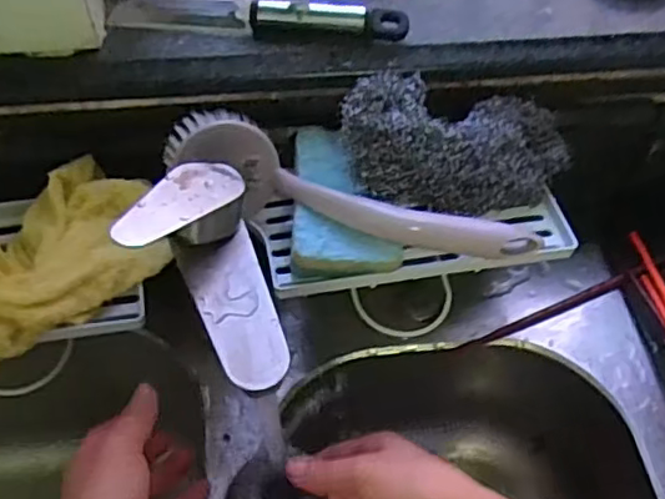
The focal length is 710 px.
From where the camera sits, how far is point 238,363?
382 mm

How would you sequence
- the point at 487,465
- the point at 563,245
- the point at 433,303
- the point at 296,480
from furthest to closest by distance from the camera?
the point at 487,465
the point at 433,303
the point at 563,245
the point at 296,480

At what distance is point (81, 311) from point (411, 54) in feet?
0.876

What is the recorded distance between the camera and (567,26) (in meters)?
0.489

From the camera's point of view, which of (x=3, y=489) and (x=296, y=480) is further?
(x=3, y=489)

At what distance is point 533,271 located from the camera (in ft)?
1.857

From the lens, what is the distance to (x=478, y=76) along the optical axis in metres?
0.485

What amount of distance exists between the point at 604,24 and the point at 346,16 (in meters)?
0.181

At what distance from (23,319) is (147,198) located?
109 mm

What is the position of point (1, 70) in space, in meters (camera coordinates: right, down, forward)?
(-0.210, -0.114, 0.461)

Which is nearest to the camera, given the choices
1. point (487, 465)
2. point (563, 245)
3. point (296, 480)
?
point (296, 480)

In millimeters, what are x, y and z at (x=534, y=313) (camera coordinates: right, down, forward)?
(156, 49, 543)

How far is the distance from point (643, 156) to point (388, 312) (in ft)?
0.775

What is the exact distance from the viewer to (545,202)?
20.07 inches

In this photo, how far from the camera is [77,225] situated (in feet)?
1.515

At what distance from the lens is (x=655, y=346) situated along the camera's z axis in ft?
1.714

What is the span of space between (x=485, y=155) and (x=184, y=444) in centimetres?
28.7

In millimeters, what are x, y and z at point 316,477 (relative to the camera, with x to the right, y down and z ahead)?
(-10, 139, 431)

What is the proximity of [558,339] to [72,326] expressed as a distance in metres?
0.342

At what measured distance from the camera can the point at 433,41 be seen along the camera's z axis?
0.479 metres

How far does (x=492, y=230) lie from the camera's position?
44.2 cm

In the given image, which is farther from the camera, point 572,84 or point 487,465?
point 487,465

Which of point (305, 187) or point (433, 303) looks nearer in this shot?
point (305, 187)
